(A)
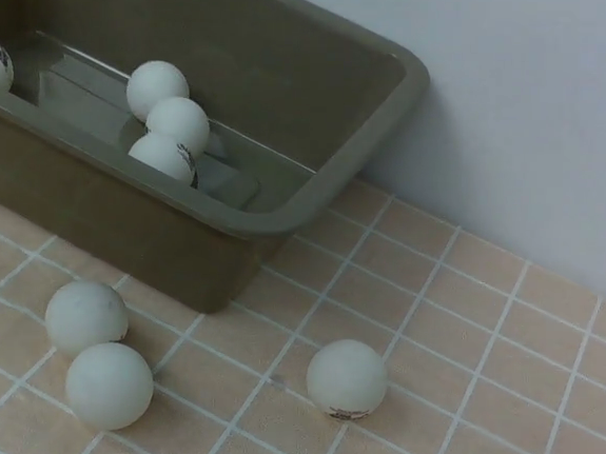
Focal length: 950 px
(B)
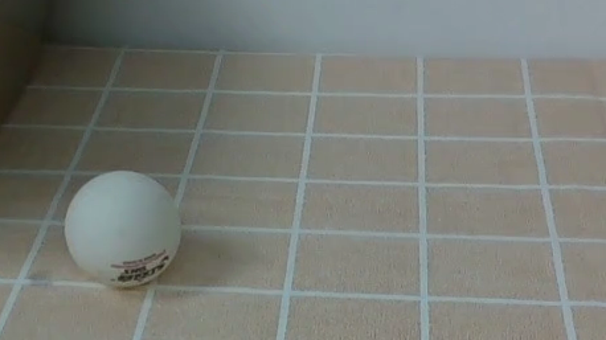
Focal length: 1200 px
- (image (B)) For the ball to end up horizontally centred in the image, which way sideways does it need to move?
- Right.
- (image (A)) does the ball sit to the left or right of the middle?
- Left.
